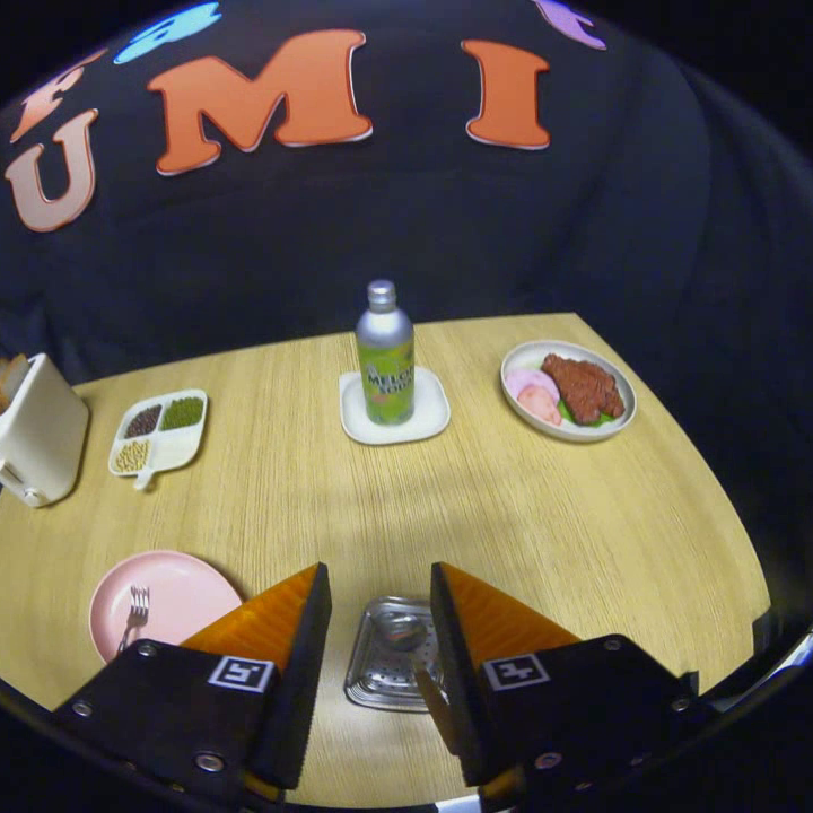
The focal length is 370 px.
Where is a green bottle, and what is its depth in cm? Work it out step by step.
Pixel: (384, 329)
Endpoints: (359, 354), (414, 350)
Span in the image = √((414 - 359)² + (354 - 350)²) = 55 px
True span ≈ 5.8 cm
Depth = focal length × true span / span in the image = 370 × 5.8 / 55 = 39.0 cm
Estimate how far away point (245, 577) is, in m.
0.329
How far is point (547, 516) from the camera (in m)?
0.351
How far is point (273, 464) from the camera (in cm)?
44.1
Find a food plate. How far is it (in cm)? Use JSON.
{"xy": [524, 359], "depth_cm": 52.2}
